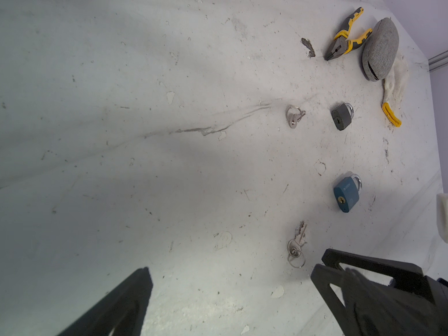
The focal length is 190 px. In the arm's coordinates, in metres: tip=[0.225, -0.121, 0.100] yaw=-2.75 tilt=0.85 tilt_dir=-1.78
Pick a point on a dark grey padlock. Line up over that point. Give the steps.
Dark grey padlock: pixel (342, 116)
Spot straight below the gripper: (192, 253)
Offset right in the picture ~ 0.213 m
Offset up in the picture ~ 0.165 m
Picture right, in the arm's axes = (cos(yaw), sin(yaw)) = (cos(-2.75), sin(-2.75)) = (-0.924, -0.382)
Picture up, in the arm's axes = (-sin(yaw), cos(yaw)) = (0.382, -0.924)
Move = offset right * picture right + offset up * picture up = 0.213 * (-0.924, -0.382) + 0.165 * (0.382, -0.924) = (-0.134, -0.234) m
Goal = tip + move = (0.225, -0.121) + (-0.134, -0.234) = (0.091, -0.355) m
Distance to move = sqrt((-0.134)**2 + (-0.234)**2) = 0.270 m
Lined up before the move (within 0.02 m)? 0.270 >= 0.02, so no
